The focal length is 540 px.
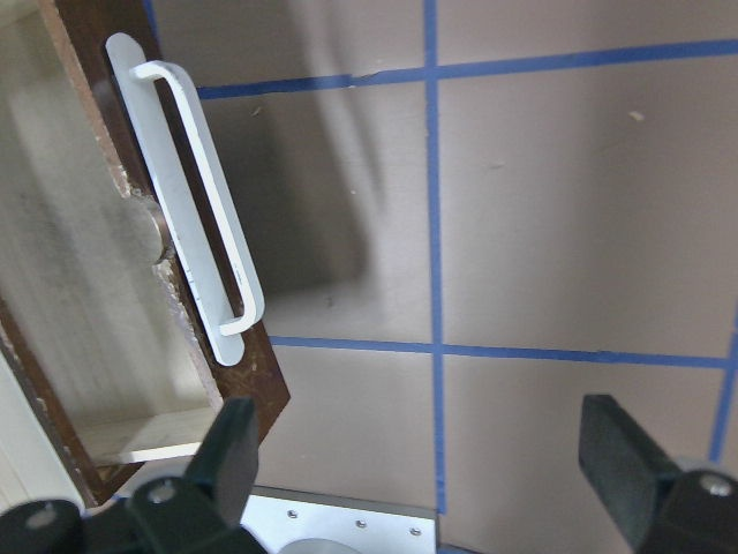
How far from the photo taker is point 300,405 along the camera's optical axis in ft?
1.842

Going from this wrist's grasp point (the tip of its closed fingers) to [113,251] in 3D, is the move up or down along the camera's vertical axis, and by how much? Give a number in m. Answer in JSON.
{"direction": "up", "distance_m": 0.055}

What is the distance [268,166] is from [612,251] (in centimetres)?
29.5

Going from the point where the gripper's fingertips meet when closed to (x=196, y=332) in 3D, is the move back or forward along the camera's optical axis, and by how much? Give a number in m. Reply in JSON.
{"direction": "forward", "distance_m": 0.155}

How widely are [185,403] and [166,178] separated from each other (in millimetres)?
184

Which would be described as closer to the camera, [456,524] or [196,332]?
[196,332]

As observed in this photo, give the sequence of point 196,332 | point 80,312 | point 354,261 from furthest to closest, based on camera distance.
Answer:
point 354,261
point 80,312
point 196,332

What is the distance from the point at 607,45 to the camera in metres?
0.373

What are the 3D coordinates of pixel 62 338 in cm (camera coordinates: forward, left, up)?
(40.1, 23.5, -4.7)

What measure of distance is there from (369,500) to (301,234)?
0.988ft

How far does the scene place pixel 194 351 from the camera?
31.7 cm

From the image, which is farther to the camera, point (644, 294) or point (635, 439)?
point (644, 294)

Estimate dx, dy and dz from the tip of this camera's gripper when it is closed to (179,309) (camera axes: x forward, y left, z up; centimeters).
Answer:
(14.9, 12.5, 1.9)

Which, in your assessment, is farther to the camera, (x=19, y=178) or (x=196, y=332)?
(x=19, y=178)

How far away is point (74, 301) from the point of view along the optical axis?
0.390 meters

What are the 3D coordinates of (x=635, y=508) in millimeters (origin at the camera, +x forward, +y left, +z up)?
(113, -54, -49)

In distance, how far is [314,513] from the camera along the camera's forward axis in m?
0.598

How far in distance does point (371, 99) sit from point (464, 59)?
0.077 meters

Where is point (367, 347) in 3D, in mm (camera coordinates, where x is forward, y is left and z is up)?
(515, 11, -69)

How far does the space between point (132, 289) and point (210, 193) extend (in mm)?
120

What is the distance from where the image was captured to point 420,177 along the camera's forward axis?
1.449ft

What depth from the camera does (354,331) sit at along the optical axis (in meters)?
0.512

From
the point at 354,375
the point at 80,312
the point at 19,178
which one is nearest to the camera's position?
the point at 19,178

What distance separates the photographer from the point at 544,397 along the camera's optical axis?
485 millimetres

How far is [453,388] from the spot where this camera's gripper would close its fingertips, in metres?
0.358

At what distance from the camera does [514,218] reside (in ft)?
1.424

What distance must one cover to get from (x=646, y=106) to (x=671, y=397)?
24.2 cm
